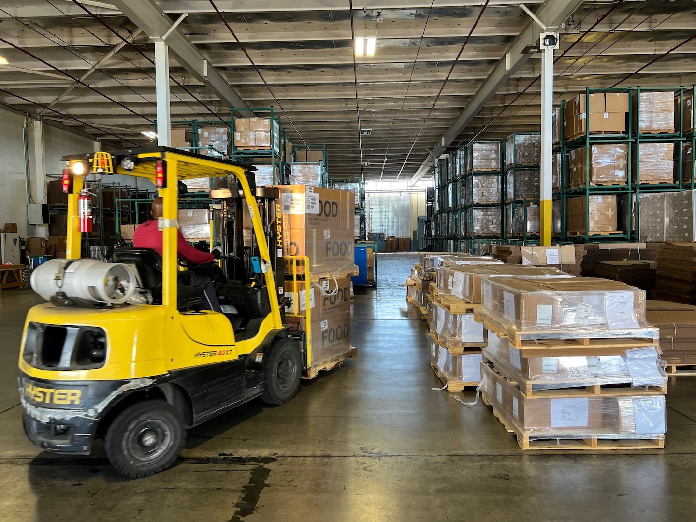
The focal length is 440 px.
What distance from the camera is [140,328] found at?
9.36 ft

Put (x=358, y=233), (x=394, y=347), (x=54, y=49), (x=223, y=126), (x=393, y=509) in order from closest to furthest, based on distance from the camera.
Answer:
(x=393, y=509) → (x=394, y=347) → (x=54, y=49) → (x=223, y=126) → (x=358, y=233)

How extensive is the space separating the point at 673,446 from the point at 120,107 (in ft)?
56.0

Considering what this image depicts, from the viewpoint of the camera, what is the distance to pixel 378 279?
1720cm

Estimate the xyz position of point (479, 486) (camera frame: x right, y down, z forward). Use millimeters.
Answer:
(880, 1510, 2920)

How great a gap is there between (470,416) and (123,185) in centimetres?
2296

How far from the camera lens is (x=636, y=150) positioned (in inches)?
345

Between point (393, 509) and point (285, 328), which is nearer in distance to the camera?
point (393, 509)

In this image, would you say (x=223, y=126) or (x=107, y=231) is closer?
(x=223, y=126)

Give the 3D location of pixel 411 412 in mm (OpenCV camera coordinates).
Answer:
(610, 1464, 4223)

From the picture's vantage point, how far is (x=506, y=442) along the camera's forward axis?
3557 mm

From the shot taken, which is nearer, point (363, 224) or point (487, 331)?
point (487, 331)

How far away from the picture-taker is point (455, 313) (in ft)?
15.3

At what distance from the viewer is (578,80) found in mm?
13242

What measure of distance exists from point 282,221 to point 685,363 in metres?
5.04

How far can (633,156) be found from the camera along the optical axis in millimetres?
8930

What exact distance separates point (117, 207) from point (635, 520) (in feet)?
49.3

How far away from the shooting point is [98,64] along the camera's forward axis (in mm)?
10820

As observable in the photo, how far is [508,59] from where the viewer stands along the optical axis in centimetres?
1039

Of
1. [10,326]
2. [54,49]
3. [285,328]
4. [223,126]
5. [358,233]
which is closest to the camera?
[285,328]

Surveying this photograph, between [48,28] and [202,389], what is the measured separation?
1034cm

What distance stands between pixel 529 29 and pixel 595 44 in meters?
2.51

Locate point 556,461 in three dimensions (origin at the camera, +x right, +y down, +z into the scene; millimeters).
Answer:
(1553, 1496, 3254)
